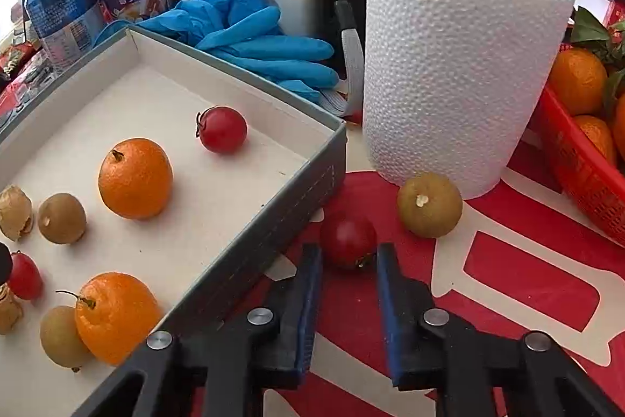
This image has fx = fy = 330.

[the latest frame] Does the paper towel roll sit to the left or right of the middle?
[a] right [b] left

a

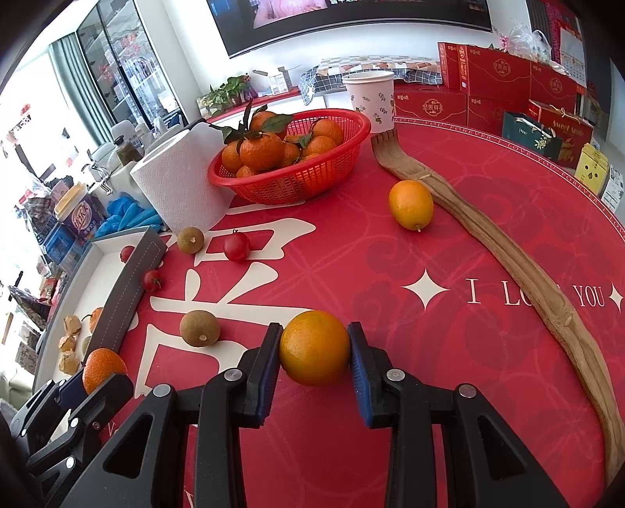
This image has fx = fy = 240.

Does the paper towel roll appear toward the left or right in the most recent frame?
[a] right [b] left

b

